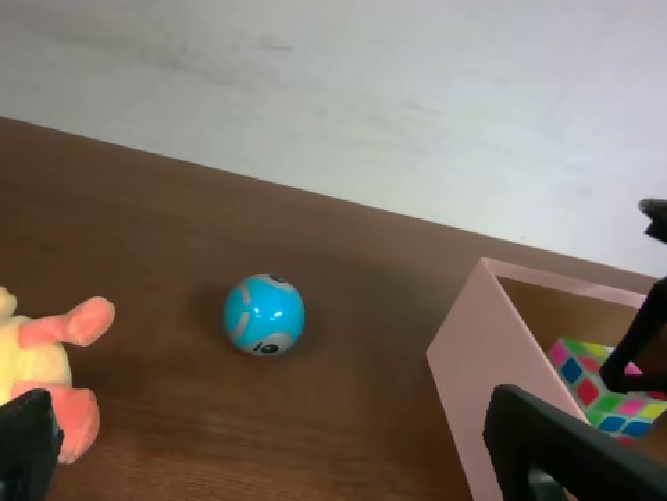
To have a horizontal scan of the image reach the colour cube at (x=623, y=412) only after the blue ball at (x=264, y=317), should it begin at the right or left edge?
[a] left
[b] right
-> a
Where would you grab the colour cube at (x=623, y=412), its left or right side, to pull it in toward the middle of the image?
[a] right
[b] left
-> b
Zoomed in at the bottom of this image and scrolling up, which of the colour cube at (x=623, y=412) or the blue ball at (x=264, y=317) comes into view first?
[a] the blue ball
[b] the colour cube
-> b
